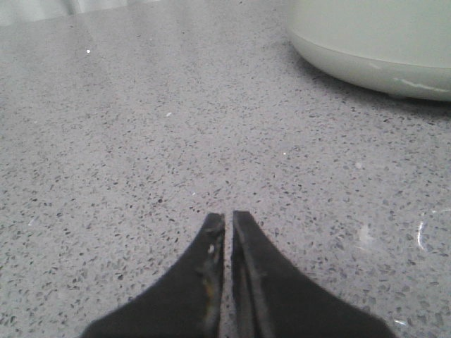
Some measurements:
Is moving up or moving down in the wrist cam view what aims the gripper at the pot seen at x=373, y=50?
Head up to aim at the pot seen at x=373, y=50.
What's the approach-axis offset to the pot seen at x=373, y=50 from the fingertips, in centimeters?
Approx. 12.5cm.
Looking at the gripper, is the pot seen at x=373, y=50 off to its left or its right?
Right, no doubt.
